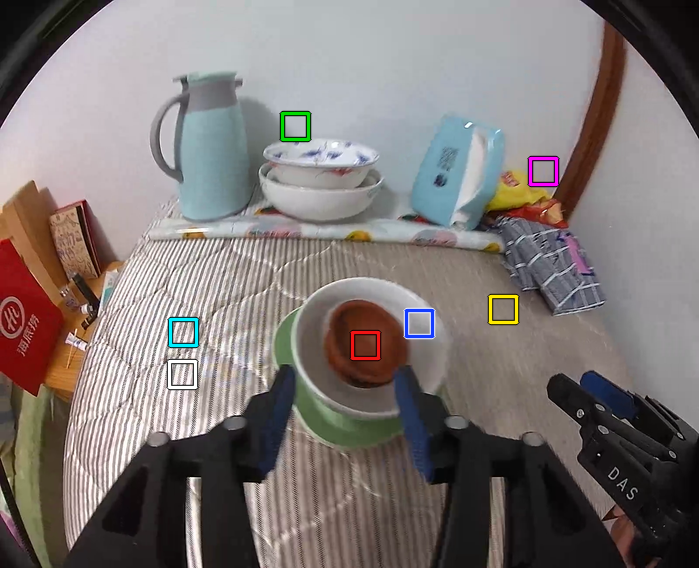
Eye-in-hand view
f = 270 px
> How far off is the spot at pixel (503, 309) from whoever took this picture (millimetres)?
Roughly 350 millimeters
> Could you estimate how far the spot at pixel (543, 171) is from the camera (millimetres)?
Roughly 510 millimeters
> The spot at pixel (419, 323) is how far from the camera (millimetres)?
Roughly 227 millimeters
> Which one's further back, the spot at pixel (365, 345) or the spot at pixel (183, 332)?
The spot at pixel (183, 332)
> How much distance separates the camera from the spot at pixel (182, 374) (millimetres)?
Roughly 229 millimeters
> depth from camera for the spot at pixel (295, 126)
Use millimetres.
Roughly 411 millimeters
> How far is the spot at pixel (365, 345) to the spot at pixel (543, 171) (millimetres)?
Roughly 708 millimeters
